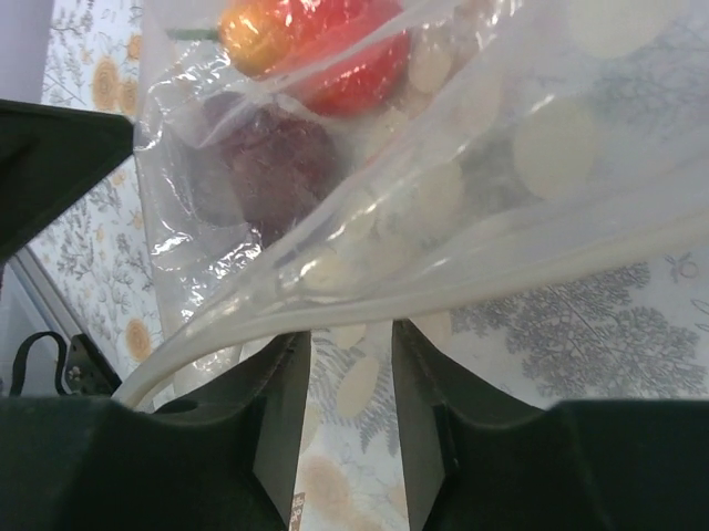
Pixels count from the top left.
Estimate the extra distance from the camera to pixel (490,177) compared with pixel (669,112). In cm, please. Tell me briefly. by 3.4 centimetres
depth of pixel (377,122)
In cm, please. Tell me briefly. About 20.2 centimetres.
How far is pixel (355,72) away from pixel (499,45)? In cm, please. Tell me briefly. 6.2 centimetres or so.
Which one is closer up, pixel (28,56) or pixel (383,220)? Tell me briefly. pixel (383,220)
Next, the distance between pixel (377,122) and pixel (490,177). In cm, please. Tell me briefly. Best guess: 5.8 centimetres.
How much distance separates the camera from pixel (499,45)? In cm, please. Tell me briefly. 18.3 centimetres, roughly.
